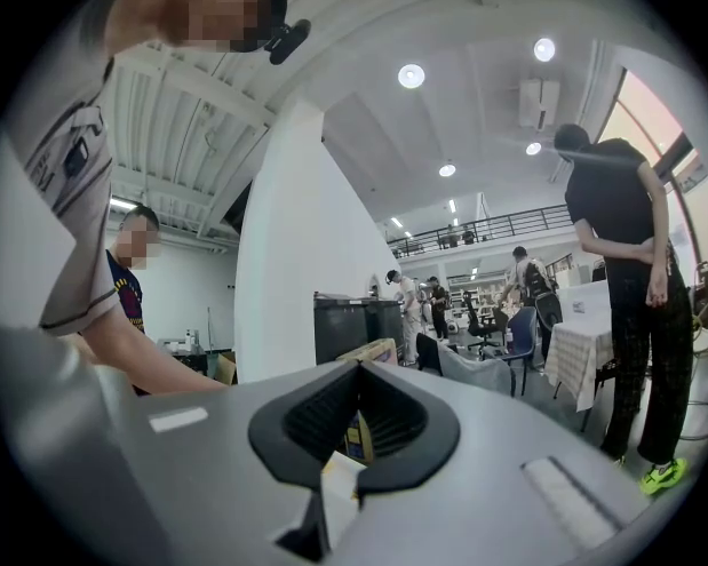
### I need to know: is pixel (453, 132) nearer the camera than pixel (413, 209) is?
Yes.

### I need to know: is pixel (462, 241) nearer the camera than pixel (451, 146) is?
No.

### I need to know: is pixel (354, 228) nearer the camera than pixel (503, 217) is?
Yes.

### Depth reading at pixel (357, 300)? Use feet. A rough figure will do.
The camera is separated from pixel (357, 300) by 4 feet.

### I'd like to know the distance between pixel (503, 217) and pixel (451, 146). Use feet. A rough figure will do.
Taking depth into account, pixel (503, 217) and pixel (451, 146) are 9 feet apart.

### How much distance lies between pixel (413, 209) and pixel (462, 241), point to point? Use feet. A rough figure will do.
Pixel (462, 241) lies at a distance from pixel (413, 209) of about 8 feet.

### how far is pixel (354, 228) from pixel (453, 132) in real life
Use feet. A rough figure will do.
The Euclidean distance from pixel (453, 132) to pixel (354, 228) measures 14 feet.

